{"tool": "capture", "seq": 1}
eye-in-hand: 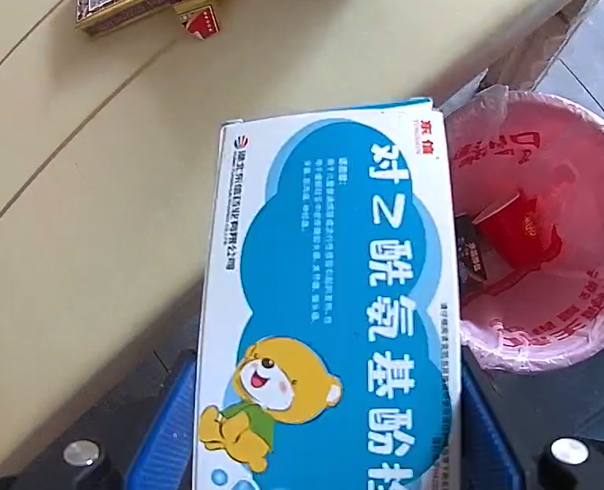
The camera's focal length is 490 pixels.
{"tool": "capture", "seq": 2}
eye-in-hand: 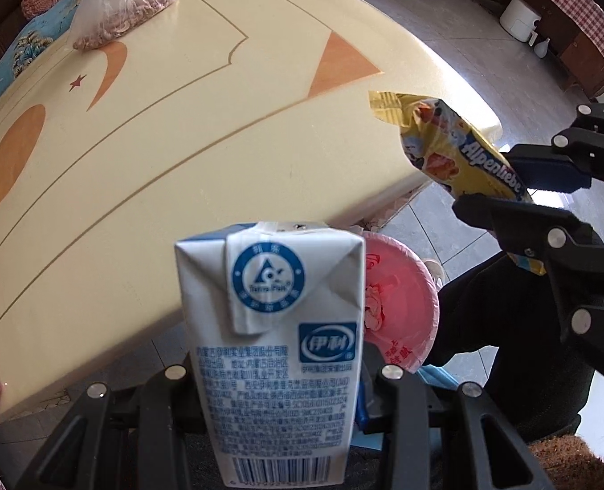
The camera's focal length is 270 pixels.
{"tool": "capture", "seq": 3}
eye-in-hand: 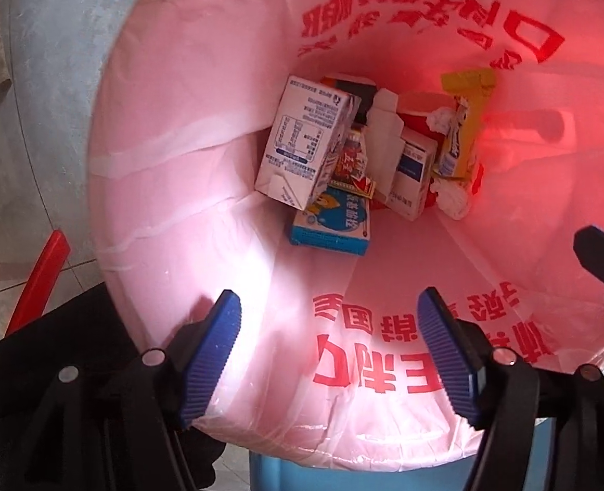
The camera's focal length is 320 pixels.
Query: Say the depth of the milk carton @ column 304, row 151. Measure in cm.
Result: Approximately 20.2 cm
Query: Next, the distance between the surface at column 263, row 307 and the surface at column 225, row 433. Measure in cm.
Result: Approximately 7.1 cm
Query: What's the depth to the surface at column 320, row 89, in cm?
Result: Approximately 18.1 cm
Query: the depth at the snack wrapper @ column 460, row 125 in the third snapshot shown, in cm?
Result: Approximately 20.0 cm
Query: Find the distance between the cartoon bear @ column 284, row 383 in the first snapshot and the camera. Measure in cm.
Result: Approximately 10.6 cm
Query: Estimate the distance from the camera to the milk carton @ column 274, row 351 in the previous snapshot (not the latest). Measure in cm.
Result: Approximately 5.4 cm
